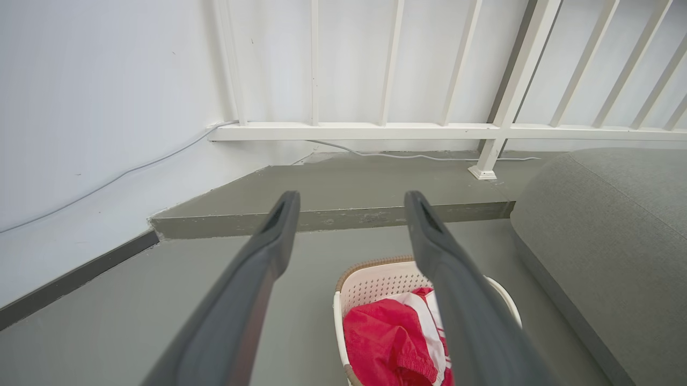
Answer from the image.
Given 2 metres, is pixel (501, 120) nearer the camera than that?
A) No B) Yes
B

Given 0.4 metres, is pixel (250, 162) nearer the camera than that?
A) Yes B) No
B

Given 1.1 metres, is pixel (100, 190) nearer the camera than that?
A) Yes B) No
A

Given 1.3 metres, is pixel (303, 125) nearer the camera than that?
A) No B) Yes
B

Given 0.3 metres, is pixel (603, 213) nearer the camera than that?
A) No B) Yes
A

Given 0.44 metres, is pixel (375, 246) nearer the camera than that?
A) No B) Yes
A

